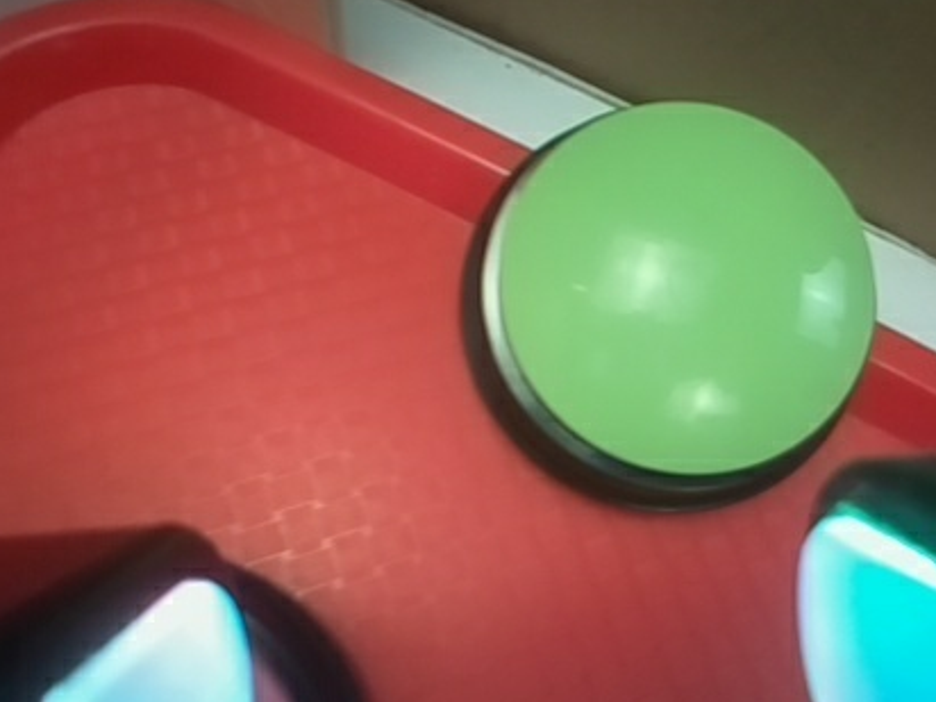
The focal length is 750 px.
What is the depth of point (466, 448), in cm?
16.7
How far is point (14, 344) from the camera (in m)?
0.163
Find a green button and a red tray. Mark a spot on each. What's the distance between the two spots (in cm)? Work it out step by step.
Green button: pixel (680, 260), depth: about 13.8 cm
Red tray: pixel (155, 239), depth: about 17.6 cm
Gap across the image: about 11.8 cm
Depth gap = 17.6 - 13.8 = 3.8 cm
Distance = sqrt(gap across the image^2 + depth gap^2) = sqrt(11.8^2 + 3.8^2) = 12.4 cm
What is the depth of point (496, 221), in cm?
15.3
